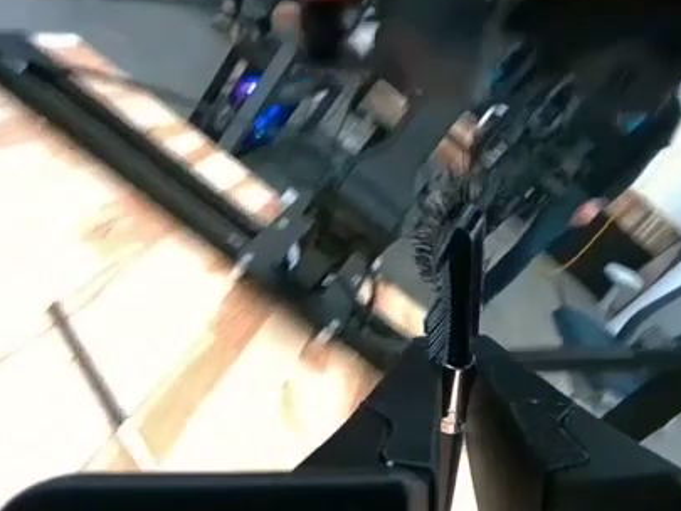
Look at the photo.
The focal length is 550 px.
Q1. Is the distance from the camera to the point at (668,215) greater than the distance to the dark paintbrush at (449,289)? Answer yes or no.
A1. yes

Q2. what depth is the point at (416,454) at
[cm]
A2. About 5.9 centimetres.

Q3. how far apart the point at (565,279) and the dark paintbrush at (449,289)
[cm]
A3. It's about 516.7 centimetres.

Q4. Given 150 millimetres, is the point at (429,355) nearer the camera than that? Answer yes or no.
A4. yes

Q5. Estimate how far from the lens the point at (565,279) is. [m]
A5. 4.821 metres or so.

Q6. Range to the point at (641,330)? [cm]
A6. It's about 238.1 centimetres away.

